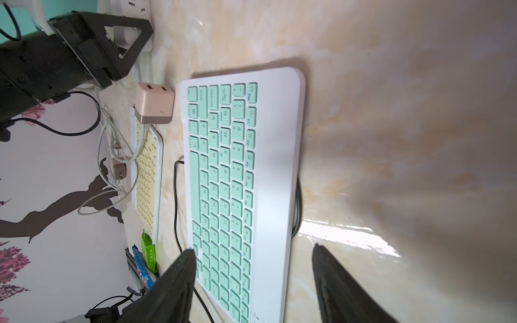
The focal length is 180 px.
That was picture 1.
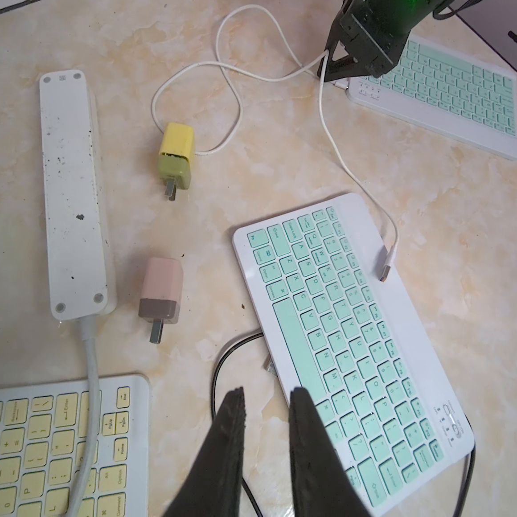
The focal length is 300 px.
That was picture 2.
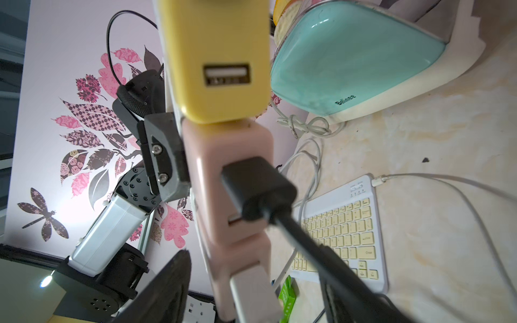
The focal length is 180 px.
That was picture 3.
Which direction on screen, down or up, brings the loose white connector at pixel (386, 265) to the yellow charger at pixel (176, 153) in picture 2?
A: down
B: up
B
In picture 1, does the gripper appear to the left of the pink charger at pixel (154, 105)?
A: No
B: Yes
A
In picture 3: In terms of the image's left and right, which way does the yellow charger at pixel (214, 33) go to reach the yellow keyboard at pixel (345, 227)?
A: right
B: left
A
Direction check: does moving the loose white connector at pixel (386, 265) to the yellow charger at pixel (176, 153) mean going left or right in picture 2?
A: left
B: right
A
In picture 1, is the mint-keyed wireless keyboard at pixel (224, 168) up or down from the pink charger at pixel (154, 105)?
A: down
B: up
A
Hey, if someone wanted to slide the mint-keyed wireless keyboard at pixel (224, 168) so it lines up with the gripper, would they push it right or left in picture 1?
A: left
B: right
B
